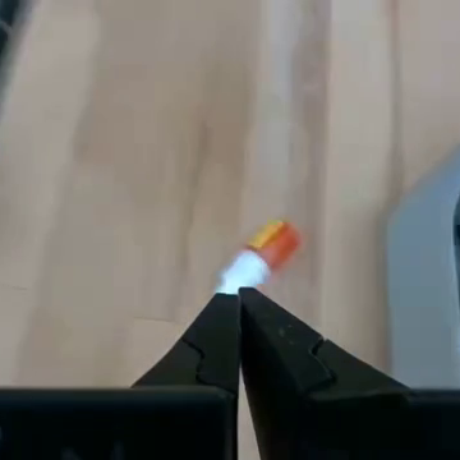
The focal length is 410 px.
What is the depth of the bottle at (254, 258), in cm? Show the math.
Real size: about 1.9 cm
Edges: (244, 249), (270, 274)
Apparent size = sqrt((270 - 244)^2 + (274 - 249)^2) = 36 px
Distance from the camera = focal length * real size / apparent size = 410 * 1.9 / 36 = 21.6 cm
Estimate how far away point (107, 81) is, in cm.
24.0
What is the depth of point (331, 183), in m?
0.235
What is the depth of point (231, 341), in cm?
7.4
